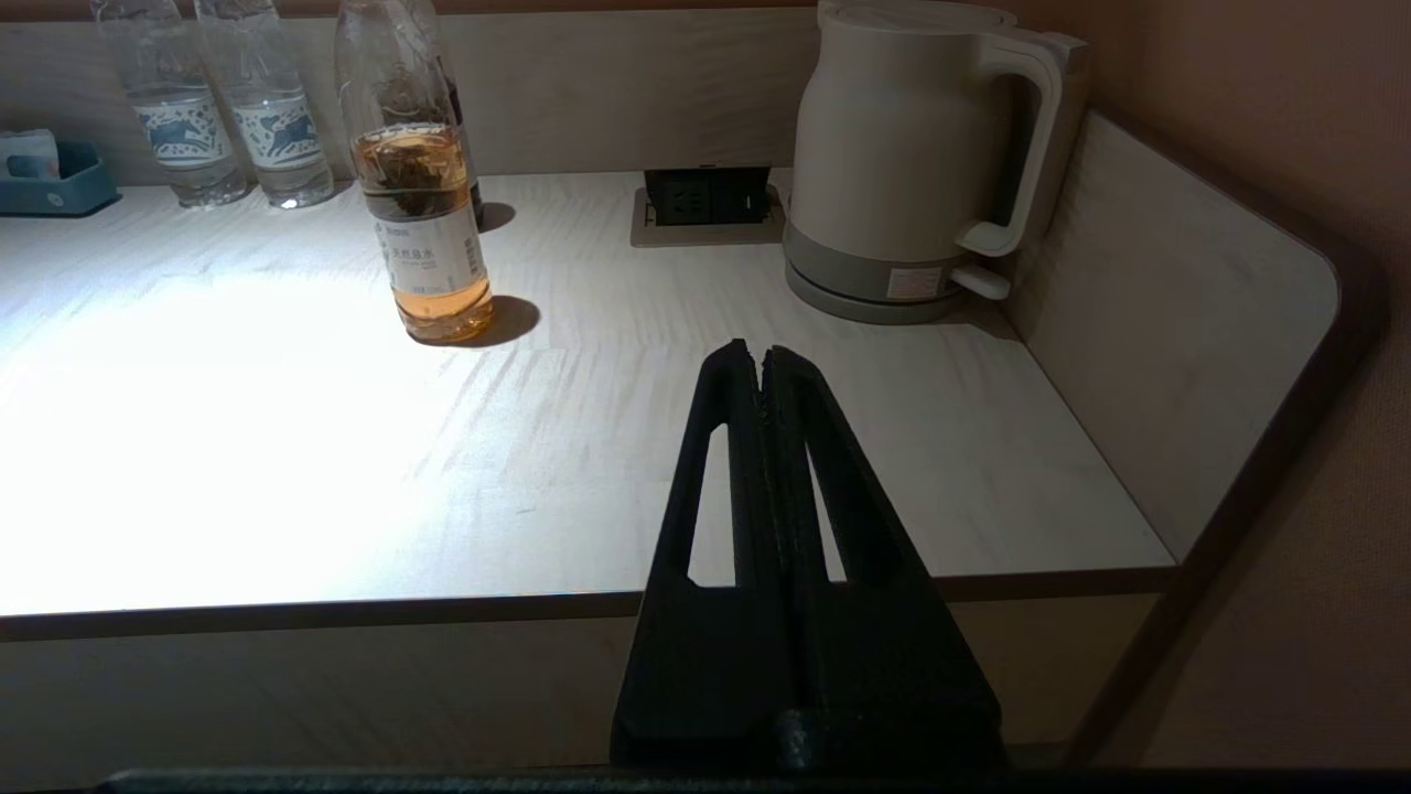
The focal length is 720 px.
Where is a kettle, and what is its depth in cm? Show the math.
Pixel: (894, 235)
Opposite edges: (795, 140), (1058, 189)
Apparent size = √((1058 - 795)² + (189 - 140)²) = 268 px
Real size ≈ 16.9 cm
Distance from the camera = focal length · real size / apparent size = 720 · 16.9 / 268 = 45.4 cm
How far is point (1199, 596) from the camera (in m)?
0.34
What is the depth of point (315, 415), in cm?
42.7
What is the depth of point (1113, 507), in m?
0.36
